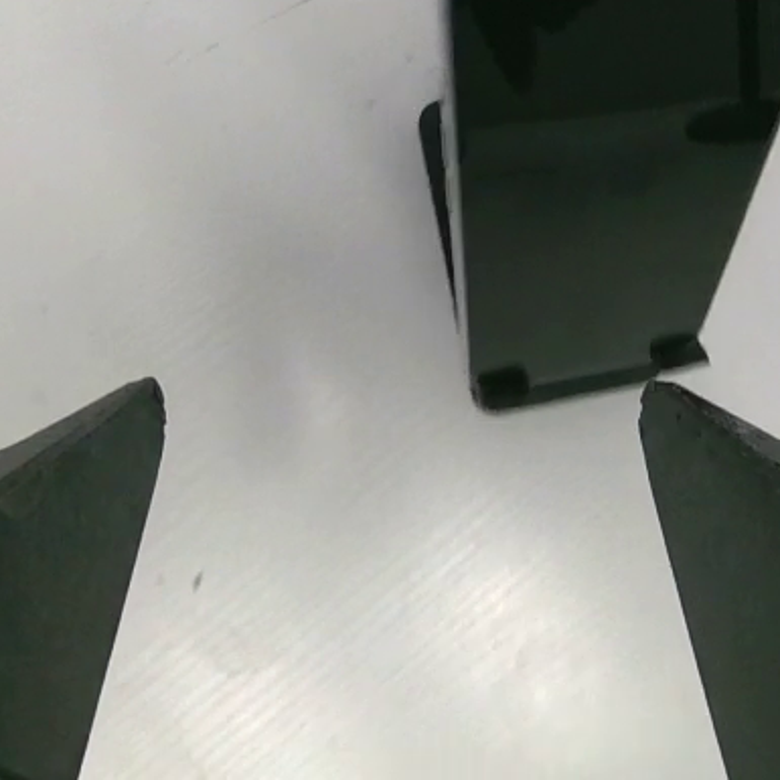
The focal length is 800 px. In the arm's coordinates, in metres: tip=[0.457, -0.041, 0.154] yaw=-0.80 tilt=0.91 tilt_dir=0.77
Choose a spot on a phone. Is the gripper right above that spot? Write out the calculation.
Phone: at (633, 15)
Where the gripper would land: (408, 362)
Offset right in the image: about 0.041 m
Offset up in the image: about 0.068 m
Image right, in the arm's axes = (cos(yaw), sin(yaw)) = (cos(-0.80), sin(-0.80)) = (0.697, -0.717)
Image up, in the arm's axes = (-sin(yaw), cos(yaw)) = (0.717, 0.697)
Move = offset right * image right + offset up * image up = 0.041 * (0.697, -0.717) + 0.068 * (0.717, 0.697) = (0.077, 0.018) m
Target = tip + move = (0.457, -0.041) + (0.077, 0.018) = (0.534, -0.023) m
Distance to move = sqrt(0.077^2 + 0.018^2) = 0.079 m
Lined up (within 0.02 m)? 0.079 >= 0.02, so no
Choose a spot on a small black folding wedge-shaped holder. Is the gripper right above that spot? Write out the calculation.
Small black folding wedge-shaped holder: at (685, 345)
Where the gripper would land: (408, 362)
Offset right in the image: about 0.083 m
Offset up in the image: about 0.008 m
Image right, in the arm's axes = (cos(yaw), sin(yaw)) = (cos(-0.80), sin(-0.80)) = (0.697, -0.717)
Image up, in the arm's axes = (-sin(yaw), cos(yaw)) = (0.717, 0.697)
Move = offset right * image right + offset up * image up = 0.083 * (0.697, -0.717) + 0.008 * (0.717, 0.697) = (0.064, -0.054) m
Target = tip + move = (0.457, -0.041) + (0.064, -0.054) = (0.521, -0.095) m
Distance to move = sqrt(0.064^2 + (-0.054)^2) = 0.084 m
Lined up (within 0.02 m)? 0.084 >= 0.02, so no
